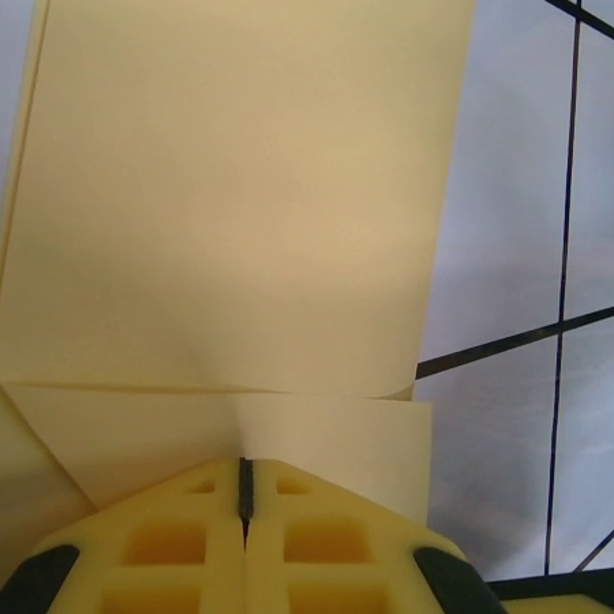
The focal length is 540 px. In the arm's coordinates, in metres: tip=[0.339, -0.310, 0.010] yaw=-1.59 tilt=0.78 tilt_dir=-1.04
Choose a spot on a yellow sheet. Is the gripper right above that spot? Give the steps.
Yellow sheet: at (232, 142)
Spot straight below the gripper: (235, 480)
Error right in the picture ≈ -0.001 m
Error up in the picture ≈ 0.059 m
Picture right, in the arm's axes = (cos(yaw), sin(yaw)) = (cos(-1.59), sin(-1.59)) = (-0.019, -1.000)
Picture up, in the arm's axes = (-sin(yaw), cos(yaw)) = (1.000, -0.019)
Move = error right × picture right + error up × picture up = -0.001 × (-0.019, -1.000) + 0.059 × (1.000, -0.019) = (0.059, 0.000) m
Goal = tip + move = (0.339, -0.310) + (0.059, 0.000) = (0.398, -0.310) m
Distance to move = √(0.059² + 0.000²) = 0.059 m
Lined up (within 0.02 m)? 0.059 ≥ 0.02, so no
